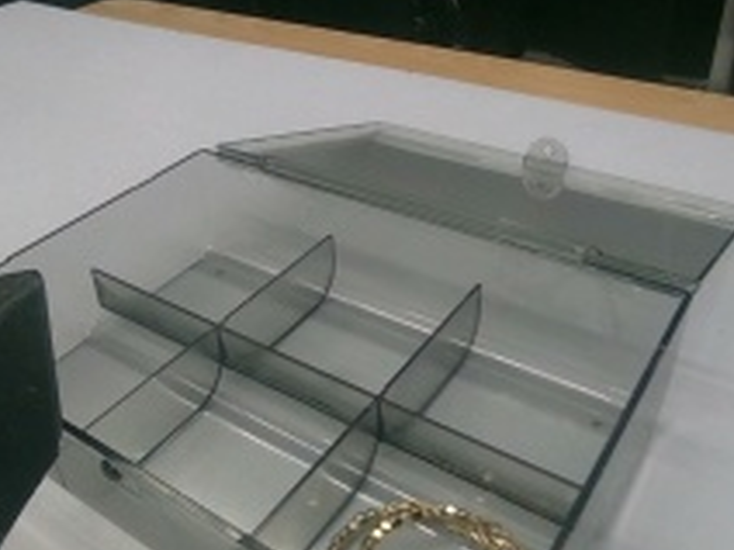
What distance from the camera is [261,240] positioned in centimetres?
30.1

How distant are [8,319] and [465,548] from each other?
14.2cm

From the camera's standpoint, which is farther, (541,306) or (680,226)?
(680,226)

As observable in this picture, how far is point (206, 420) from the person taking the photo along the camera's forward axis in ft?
0.75

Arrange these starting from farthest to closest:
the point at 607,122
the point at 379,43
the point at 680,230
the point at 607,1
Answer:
the point at 607,1, the point at 379,43, the point at 607,122, the point at 680,230

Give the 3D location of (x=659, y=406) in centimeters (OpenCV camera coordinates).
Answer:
(8.5, 3.8, 22.3)

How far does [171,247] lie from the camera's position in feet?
0.94

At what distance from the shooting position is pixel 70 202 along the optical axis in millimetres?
348

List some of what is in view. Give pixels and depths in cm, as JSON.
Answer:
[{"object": "box", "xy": [275, 299], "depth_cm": 25.1}]

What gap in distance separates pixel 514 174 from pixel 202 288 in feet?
0.50

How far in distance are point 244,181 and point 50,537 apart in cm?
13.9

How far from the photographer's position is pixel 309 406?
0.749 ft

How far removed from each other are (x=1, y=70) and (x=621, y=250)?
43.6 centimetres

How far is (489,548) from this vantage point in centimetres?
18.6

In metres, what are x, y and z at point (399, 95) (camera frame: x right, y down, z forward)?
(0.019, -0.107, 0.445)

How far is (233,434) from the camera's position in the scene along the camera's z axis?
22.5cm

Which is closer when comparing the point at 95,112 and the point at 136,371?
the point at 136,371

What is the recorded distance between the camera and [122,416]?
216 mm
